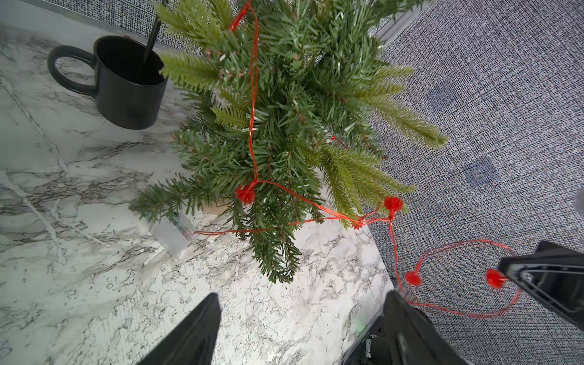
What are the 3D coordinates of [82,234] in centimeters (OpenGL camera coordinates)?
(-26.5, -5.6, -25.0)

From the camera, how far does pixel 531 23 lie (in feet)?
1.587

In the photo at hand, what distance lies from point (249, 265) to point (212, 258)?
70 mm

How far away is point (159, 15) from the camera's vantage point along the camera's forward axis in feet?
0.472

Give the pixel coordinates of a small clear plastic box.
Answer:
(172, 232)

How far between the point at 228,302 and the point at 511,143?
738 mm

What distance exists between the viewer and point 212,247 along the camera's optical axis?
0.345m

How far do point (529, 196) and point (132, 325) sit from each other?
829mm

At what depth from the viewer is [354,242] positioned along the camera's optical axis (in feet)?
2.024

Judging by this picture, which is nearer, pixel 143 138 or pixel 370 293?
pixel 143 138

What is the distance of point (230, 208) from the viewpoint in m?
0.241

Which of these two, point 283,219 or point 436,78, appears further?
point 436,78

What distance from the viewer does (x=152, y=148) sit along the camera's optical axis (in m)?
0.343

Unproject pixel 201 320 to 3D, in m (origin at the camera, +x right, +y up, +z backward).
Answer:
(-0.040, -0.052, -0.085)

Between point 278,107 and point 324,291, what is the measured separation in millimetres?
413

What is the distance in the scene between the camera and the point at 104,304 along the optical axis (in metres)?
0.240

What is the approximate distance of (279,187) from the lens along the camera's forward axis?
196mm

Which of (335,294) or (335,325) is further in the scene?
(335,294)
